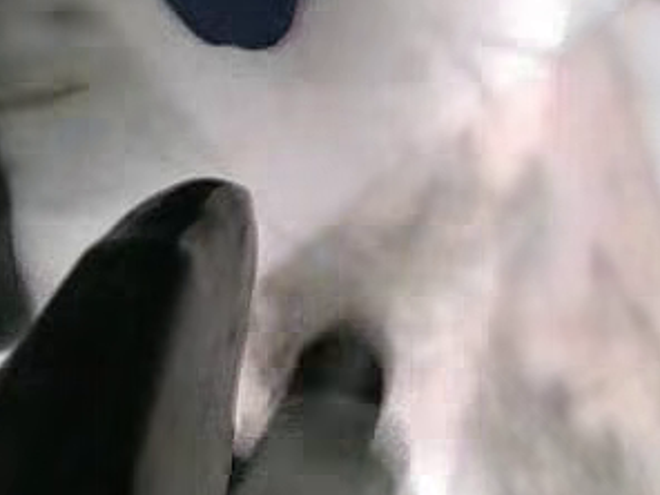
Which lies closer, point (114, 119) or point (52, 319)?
point (52, 319)

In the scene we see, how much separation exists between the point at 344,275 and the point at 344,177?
0.070 meters

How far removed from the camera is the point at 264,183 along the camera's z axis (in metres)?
0.648

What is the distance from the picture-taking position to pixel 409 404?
2.168 ft

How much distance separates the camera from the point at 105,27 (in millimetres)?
639

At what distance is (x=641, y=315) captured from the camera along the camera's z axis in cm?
64.2

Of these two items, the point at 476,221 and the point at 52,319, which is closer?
the point at 52,319

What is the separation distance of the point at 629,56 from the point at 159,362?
619 mm

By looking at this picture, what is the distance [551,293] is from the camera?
2.113ft

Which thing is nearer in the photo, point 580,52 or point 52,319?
point 52,319

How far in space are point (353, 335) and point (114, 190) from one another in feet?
0.661

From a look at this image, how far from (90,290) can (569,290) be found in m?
0.605

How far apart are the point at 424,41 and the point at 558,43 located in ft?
0.308

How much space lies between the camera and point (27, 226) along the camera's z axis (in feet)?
2.176

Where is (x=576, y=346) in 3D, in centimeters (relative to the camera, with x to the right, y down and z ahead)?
(17.5, 7.0, 64.7)

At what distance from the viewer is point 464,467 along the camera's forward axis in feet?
2.178

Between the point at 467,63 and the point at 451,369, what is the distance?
218 mm

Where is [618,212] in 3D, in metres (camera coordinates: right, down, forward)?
(0.204, -0.025, 0.635)

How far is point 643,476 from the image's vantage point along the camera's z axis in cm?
65.6

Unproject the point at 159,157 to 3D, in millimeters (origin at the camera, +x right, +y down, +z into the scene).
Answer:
(-122, -65, 650)

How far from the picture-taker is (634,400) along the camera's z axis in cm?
64.9
